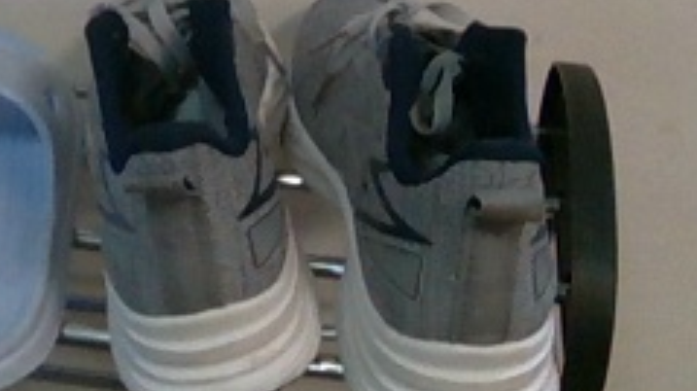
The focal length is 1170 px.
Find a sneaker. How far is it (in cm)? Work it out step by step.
Pixel: (211, 299)
Endpoints: (100, 195), (276, 172)
Span in the image = sqrt((276 - 100)**2 + (195 - 172)**2) = 177 px
Physical span ~ 6.6 cm
Depth = focal length * physical span / span in the image = 1170 * 6.6 / 177 = 43.6 cm
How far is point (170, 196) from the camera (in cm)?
40.5
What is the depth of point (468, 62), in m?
0.406
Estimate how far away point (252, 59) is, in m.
0.485
